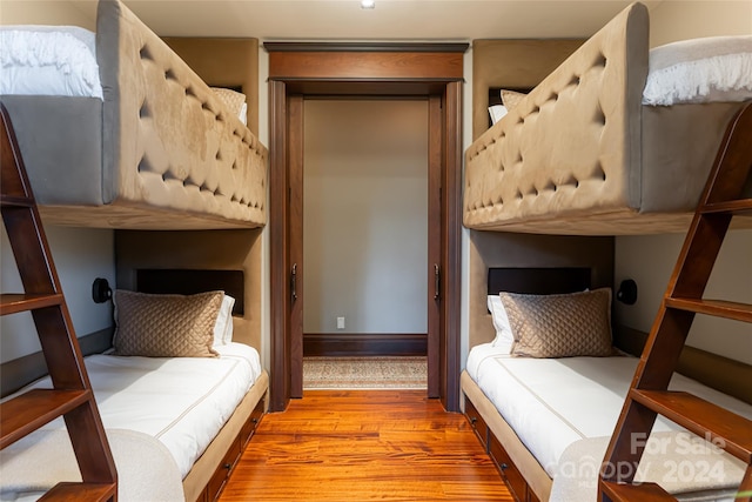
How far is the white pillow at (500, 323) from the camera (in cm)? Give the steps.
Edge pixels: (497, 294), (503, 351)
True size ≈ 34.3 cm
Size in the image = √((503 − 497)² + (351 − 294)²) = 57 px
Focal length ≈ 400 px
Depth = focal length × true size ÷ size in the image = 400 × 34.3 ÷ 57 = 240.7 cm
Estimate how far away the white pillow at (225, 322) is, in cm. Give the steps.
Edge pixels: (226, 294), (222, 346)
True size ≈ 31.2 cm
Size in the image = √((226 − 222)² + (346 − 294)²) = 52 px
Depth = focal length × true size ÷ size in the image = 400 × 31.2 ÷ 52 = 240.0 cm
